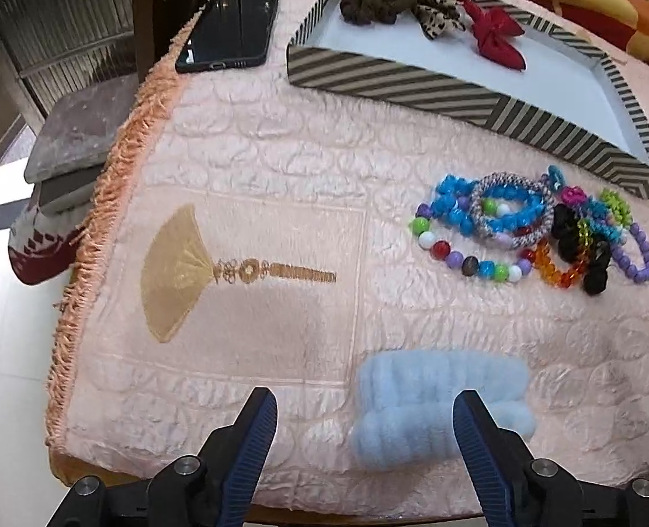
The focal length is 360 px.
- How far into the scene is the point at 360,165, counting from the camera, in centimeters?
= 21.1
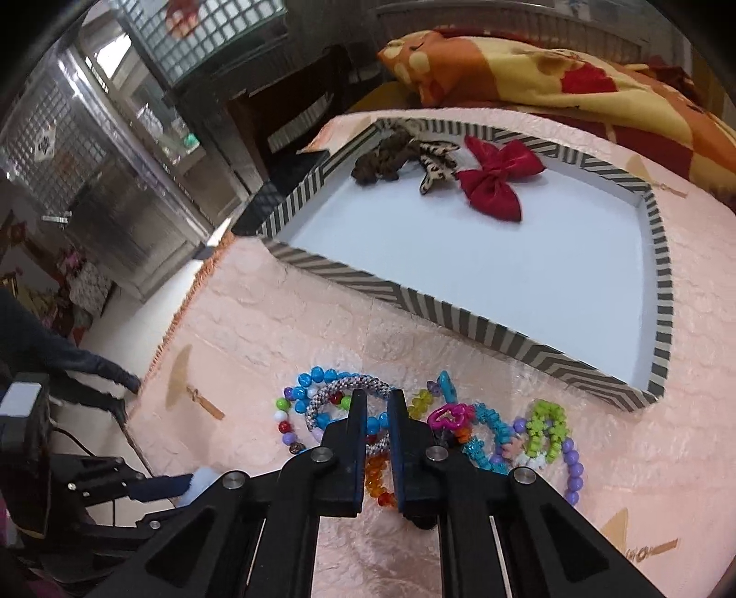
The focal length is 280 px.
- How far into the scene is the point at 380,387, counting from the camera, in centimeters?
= 17.3
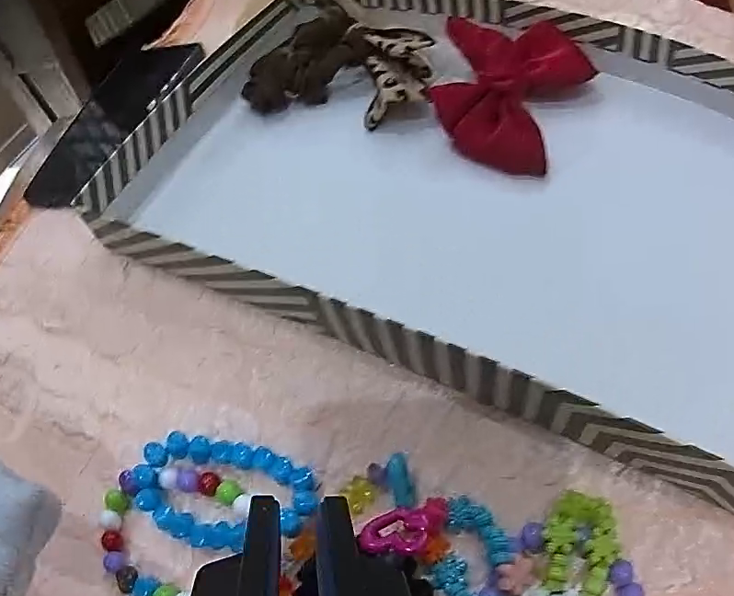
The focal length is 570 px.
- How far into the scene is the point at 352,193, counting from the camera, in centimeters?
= 27.0
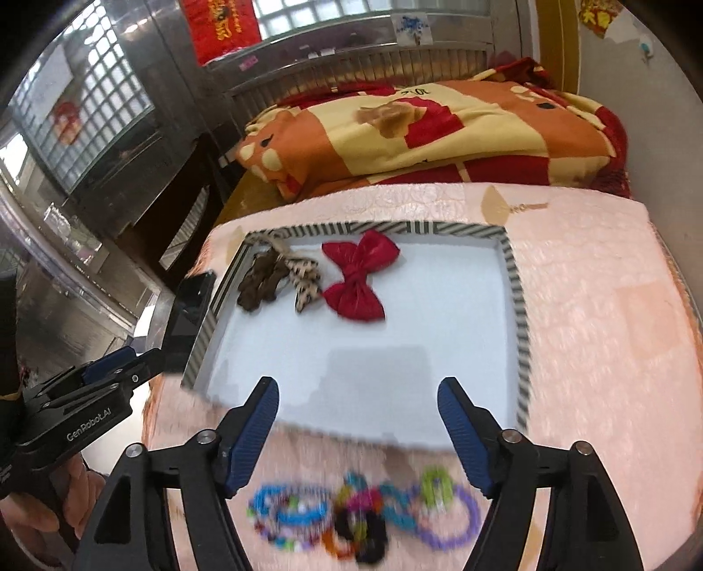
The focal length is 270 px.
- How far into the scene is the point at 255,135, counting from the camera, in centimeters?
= 37.0
